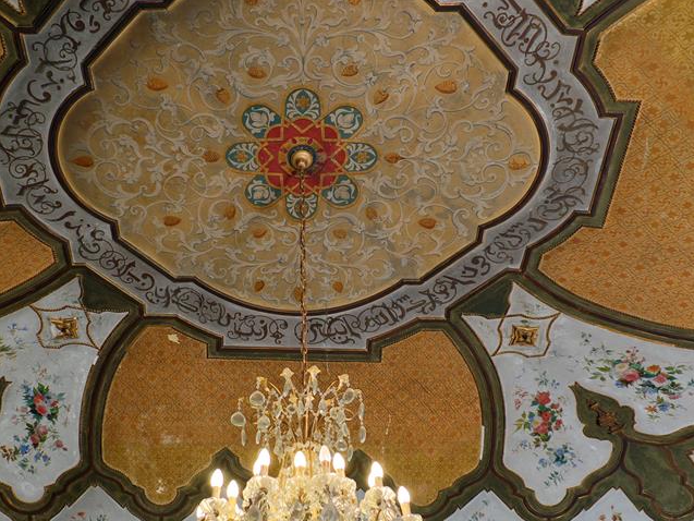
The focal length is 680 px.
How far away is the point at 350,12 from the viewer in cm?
431

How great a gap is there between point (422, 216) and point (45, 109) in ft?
9.17

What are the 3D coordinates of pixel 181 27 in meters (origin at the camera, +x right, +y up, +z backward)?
(-1.02, 1.42, -4.27)

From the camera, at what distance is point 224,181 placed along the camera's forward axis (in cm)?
508

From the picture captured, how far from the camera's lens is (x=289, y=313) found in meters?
5.98

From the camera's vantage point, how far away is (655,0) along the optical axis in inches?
162

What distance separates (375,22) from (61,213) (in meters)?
2.59

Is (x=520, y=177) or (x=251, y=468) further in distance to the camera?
(x=251, y=468)

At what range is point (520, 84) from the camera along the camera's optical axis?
15.0 feet

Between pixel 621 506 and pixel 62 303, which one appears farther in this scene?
pixel 621 506

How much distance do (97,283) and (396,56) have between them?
9.61 feet

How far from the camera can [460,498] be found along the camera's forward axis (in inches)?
269

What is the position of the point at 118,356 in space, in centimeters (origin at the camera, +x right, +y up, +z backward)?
(-205, -86, -592)

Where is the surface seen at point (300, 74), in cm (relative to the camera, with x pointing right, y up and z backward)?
(-31, 121, -458)

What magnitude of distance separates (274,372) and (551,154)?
10.0 ft

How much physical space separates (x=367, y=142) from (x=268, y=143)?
0.71 meters

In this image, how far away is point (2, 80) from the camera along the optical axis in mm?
4142

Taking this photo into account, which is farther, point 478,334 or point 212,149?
point 478,334

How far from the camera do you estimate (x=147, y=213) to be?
5.16 meters

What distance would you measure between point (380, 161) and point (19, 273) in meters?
2.90

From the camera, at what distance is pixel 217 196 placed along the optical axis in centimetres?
516
